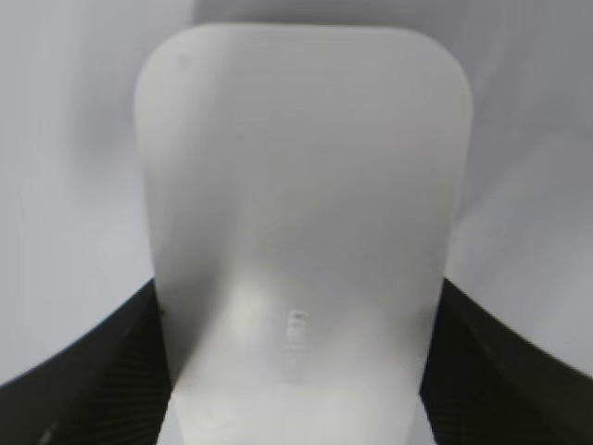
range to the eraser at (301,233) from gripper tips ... 3 cm
